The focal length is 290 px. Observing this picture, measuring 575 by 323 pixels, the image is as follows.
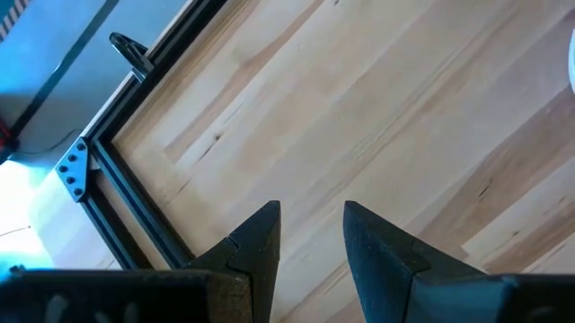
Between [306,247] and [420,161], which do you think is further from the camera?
[306,247]

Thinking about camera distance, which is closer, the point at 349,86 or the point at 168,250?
the point at 349,86

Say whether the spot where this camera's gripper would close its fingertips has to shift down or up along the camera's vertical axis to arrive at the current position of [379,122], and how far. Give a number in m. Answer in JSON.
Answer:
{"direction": "up", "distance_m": 0.060}

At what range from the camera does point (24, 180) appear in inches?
66.54

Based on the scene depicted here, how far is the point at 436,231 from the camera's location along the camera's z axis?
266 mm

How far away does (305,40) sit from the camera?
1.029 feet

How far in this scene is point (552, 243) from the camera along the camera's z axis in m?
0.240

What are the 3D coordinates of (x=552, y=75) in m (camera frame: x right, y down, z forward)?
(0.225, -0.075, 0.246)

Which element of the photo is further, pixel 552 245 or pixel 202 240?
pixel 202 240

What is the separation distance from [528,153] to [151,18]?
1700mm

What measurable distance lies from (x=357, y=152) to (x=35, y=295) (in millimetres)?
276

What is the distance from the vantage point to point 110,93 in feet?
5.032

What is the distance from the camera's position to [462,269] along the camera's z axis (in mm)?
60

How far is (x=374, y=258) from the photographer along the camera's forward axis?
0.077 metres

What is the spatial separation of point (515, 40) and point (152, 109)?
39.4cm

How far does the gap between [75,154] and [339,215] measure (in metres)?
0.343

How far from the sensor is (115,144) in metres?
0.381

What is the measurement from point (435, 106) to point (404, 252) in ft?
0.802

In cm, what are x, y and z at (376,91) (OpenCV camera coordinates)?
(8.7, -7.2, 28.8)

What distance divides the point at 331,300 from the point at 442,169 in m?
0.167

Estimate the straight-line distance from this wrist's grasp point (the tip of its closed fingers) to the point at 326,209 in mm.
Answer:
191

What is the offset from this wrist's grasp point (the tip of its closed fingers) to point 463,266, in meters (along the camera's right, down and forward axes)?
(0.027, 0.003, -0.048)

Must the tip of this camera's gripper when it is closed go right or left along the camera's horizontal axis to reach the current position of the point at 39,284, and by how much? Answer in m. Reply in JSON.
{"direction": "left", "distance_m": 0.039}

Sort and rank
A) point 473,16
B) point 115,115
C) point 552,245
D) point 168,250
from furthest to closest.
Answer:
point 115,115 > point 168,250 > point 473,16 > point 552,245

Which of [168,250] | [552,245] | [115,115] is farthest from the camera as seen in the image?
[115,115]

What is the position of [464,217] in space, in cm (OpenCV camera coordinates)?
(15.8, 4.8, 26.0)

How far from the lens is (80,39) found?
161.6cm
